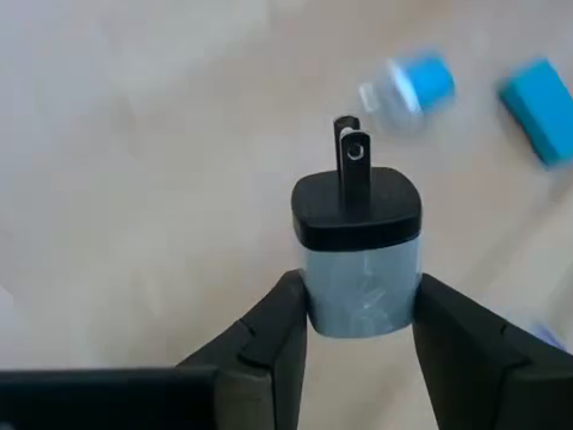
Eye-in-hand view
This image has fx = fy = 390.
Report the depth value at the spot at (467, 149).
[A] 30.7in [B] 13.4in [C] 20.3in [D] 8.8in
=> [D] 8.8in
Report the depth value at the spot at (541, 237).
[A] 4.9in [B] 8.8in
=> [B] 8.8in
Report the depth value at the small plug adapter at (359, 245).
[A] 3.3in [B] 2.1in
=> [A] 3.3in
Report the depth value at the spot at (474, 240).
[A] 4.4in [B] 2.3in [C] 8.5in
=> [C] 8.5in
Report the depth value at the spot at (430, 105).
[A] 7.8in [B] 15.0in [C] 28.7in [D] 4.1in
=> [A] 7.8in
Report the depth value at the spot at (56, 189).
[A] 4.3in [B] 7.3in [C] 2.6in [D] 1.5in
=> [B] 7.3in
